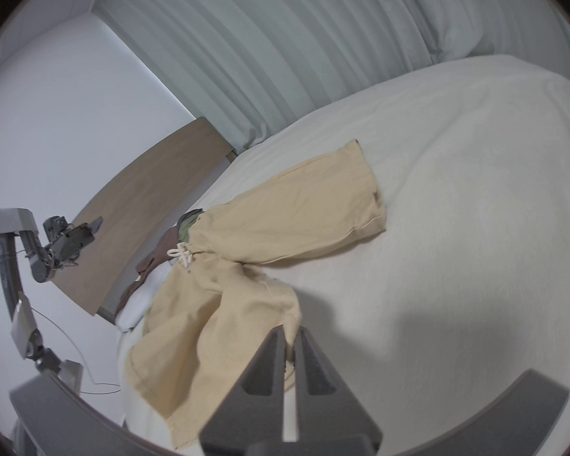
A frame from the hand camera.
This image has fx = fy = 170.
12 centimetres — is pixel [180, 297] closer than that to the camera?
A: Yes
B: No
B
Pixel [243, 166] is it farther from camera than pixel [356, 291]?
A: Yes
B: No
A
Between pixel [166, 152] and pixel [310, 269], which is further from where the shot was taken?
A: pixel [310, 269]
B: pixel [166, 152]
B
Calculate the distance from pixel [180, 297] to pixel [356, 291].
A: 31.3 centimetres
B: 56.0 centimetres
A
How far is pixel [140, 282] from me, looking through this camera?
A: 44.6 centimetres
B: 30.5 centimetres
A
